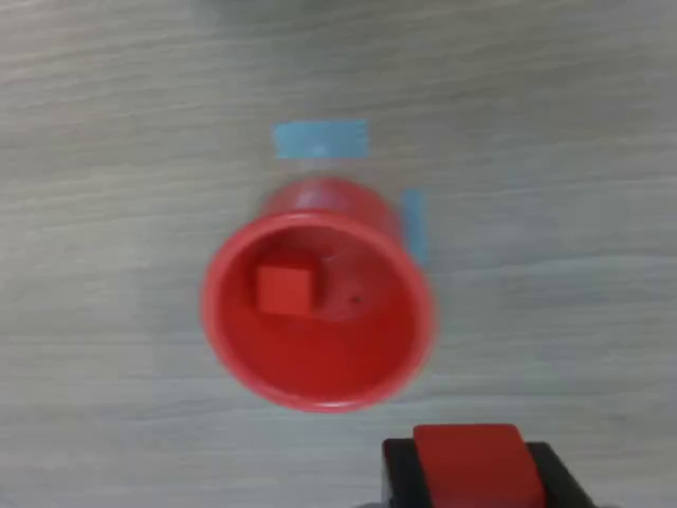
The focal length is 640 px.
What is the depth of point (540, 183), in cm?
30.9
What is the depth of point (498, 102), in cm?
29.5
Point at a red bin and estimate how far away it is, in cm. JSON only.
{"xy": [318, 302], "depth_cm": 33.1}
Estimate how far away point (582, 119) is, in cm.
29.6
